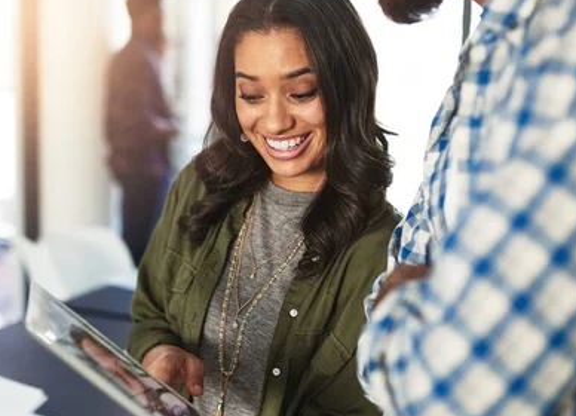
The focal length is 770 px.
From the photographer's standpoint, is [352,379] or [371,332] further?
[352,379]

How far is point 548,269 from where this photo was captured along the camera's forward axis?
25.2 inches

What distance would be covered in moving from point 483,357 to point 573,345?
0.08 m

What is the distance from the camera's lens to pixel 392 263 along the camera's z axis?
1.02 metres

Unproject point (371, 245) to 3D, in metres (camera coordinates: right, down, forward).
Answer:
(0.15, 0.07, 1.34)

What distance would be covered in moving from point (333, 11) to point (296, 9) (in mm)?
67

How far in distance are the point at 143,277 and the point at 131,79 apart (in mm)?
2999

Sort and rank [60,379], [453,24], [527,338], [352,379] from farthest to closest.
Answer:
1. [453,24]
2. [60,379]
3. [352,379]
4. [527,338]

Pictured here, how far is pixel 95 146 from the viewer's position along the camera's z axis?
4.70 metres

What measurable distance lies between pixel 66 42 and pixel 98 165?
0.77 metres

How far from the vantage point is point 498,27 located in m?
0.78

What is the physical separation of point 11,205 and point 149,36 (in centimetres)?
133

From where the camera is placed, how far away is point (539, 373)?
65 cm

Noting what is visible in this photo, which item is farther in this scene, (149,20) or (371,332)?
(149,20)

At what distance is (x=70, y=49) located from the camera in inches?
176

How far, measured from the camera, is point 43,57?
176 inches

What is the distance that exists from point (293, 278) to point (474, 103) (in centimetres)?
63

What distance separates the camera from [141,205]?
4830 mm

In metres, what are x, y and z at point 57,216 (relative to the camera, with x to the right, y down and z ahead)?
(-1.39, 0.05, 4.62)

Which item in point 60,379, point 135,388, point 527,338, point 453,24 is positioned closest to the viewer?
point 527,338

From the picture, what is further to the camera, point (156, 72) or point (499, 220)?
point (156, 72)

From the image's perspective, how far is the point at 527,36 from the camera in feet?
2.41

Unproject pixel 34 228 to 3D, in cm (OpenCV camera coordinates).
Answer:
(-152, 12, 460)
